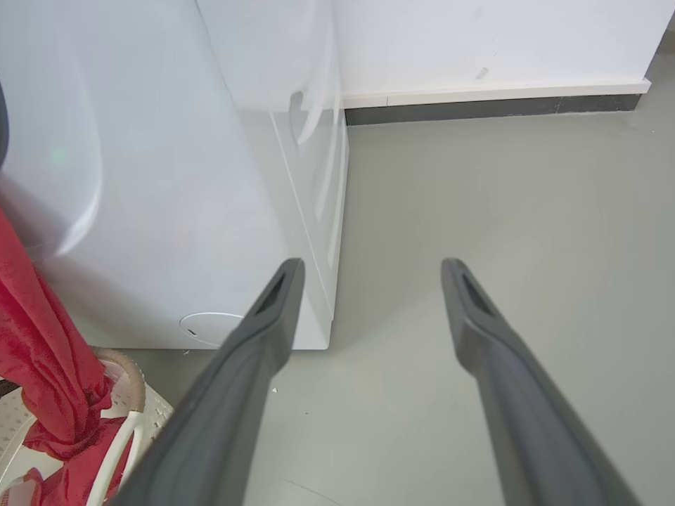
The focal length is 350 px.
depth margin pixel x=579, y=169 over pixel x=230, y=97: 458 mm.
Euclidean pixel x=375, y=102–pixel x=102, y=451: 796 mm.
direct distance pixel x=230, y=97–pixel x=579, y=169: 723 mm.
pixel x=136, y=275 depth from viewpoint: 350 mm.
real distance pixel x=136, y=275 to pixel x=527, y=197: 640 mm.
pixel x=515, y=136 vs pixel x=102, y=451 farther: Pixel x=515, y=136.
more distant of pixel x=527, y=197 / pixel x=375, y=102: Pixel x=375, y=102.
